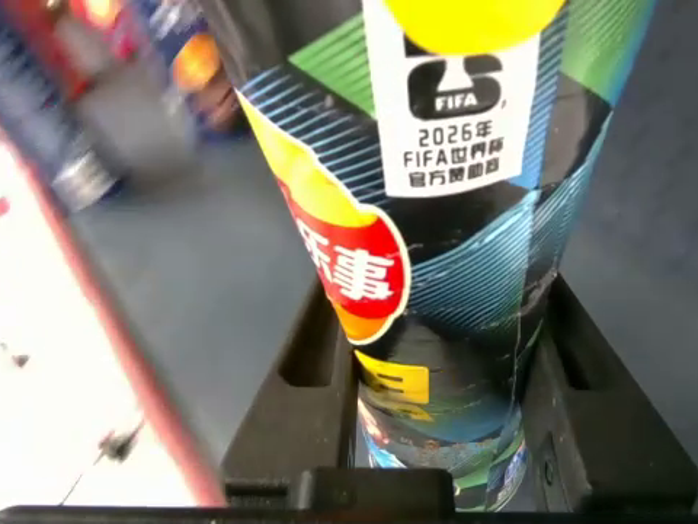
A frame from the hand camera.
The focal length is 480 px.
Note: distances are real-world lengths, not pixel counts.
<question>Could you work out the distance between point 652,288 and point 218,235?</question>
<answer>322 mm</answer>
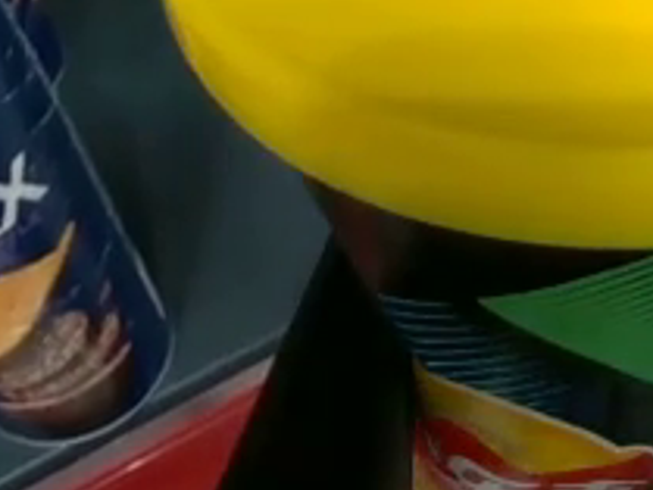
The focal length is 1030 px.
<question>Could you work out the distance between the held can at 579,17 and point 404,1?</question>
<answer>11 mm</answer>
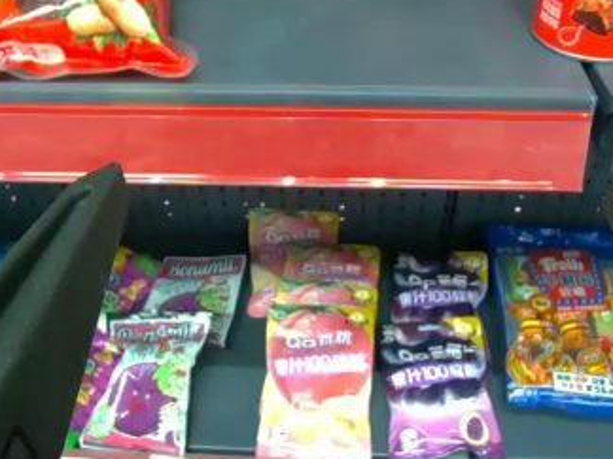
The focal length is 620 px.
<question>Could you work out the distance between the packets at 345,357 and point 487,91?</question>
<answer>395 mm</answer>
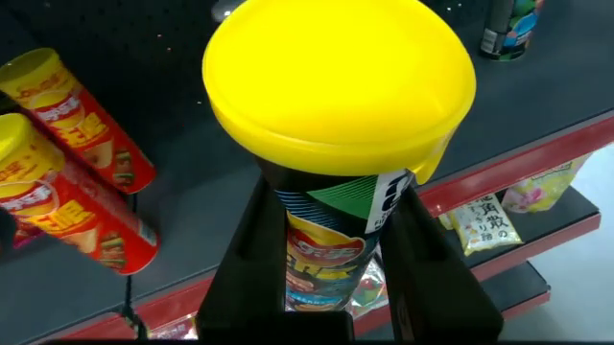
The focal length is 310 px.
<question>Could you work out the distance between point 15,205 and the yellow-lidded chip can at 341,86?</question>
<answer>335 mm</answer>
